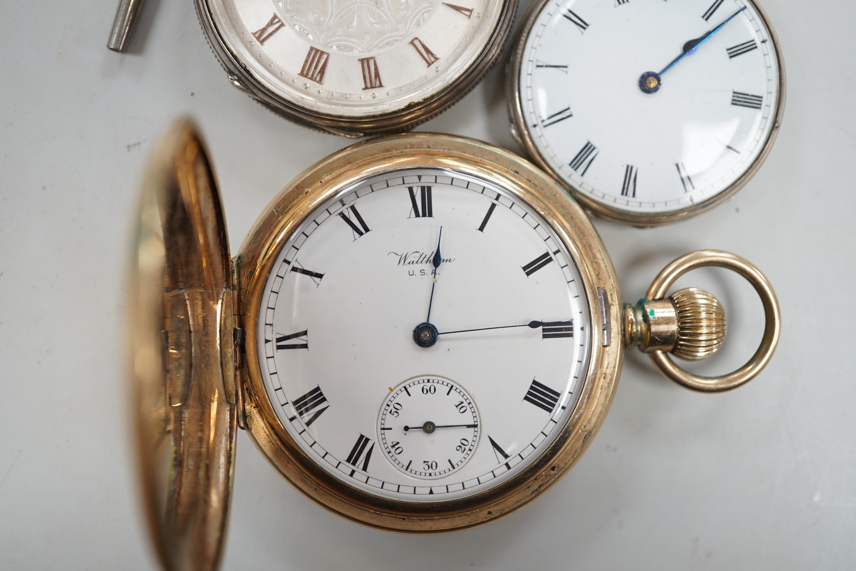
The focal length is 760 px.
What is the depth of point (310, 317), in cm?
9.2
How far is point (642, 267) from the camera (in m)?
0.11
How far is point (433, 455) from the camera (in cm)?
9.3
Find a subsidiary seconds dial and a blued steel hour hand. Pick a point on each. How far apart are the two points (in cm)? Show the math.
Subsidiary seconds dial: pixel (428, 427), depth ≈ 9.2 cm
Blued steel hour hand: pixel (688, 50), depth ≈ 10.0 cm
Gap in the image plane ≈ 5.9 cm
Depth gap = 10.0 − 9.2 = 0.8 cm
Straight-line distance = √(gap in the image plane² + depth gap²) = √(5.9² + 0.8²) = 6.0 cm
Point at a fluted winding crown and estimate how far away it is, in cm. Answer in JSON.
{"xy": [698, 324], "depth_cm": 9.6}
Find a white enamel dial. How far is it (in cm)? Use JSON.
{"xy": [457, 353], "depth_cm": 9.3}
